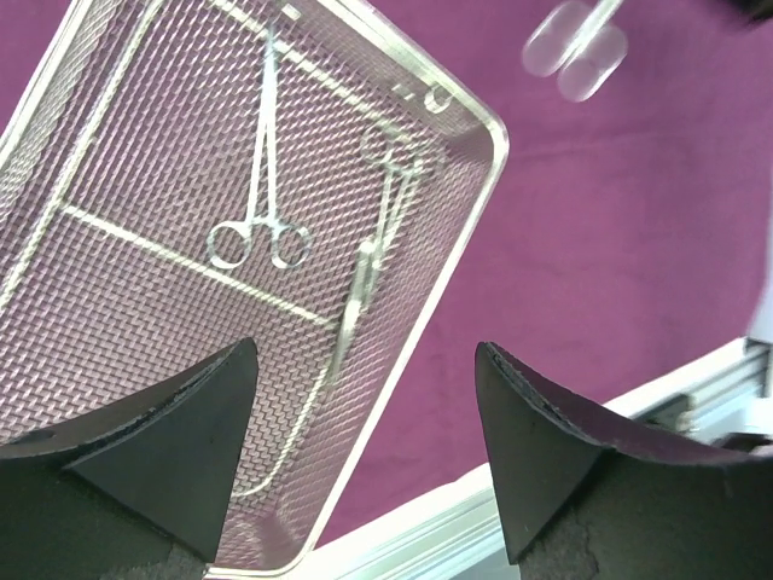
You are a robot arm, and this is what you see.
How far left or right of the fingertips is the purple cloth at <610, 266>?
Right by 24.6 centimetres.
What advance is still needed to bring the fingertips level with the purple cloth at <610, 266>?
Around 27.1 centimetres.
